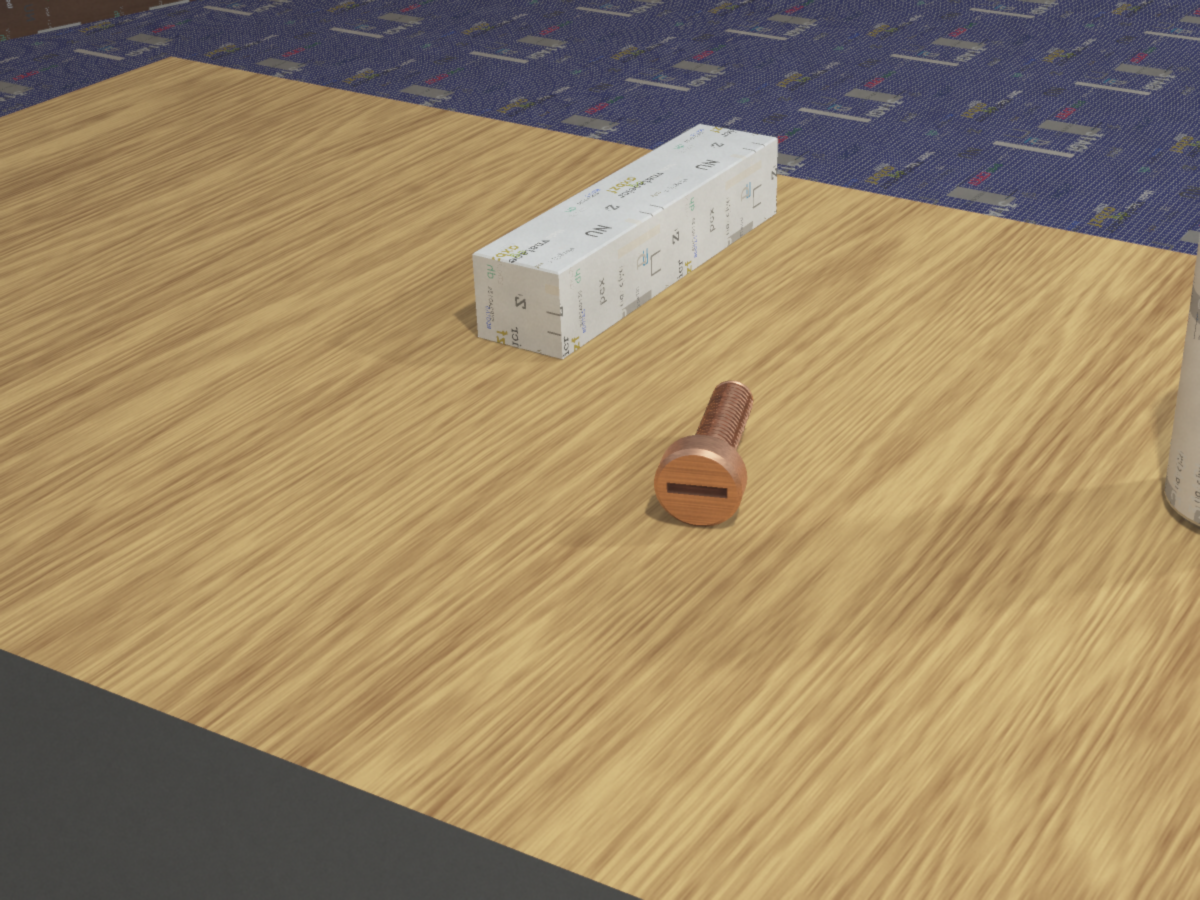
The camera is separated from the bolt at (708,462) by 23.5 in.
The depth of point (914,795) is 19.2 in.
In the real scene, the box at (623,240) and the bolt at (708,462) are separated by 6.9 in, point to point.
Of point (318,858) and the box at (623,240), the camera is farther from the box at (623,240).
